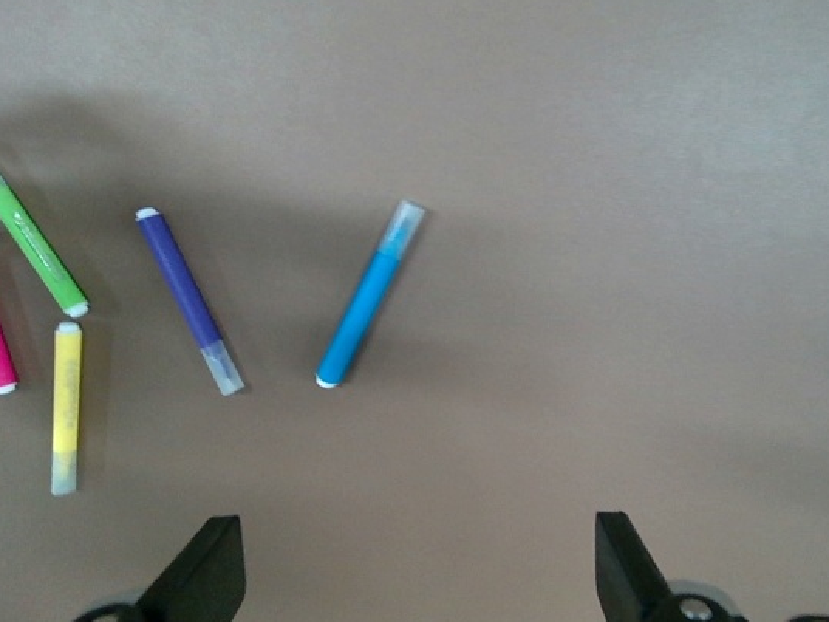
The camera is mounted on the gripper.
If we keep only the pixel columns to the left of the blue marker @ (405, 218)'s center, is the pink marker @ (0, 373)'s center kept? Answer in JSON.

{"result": "yes"}

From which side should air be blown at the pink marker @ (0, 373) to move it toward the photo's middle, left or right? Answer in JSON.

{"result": "left"}

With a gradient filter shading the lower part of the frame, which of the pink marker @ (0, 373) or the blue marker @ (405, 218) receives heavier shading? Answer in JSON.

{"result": "the pink marker"}

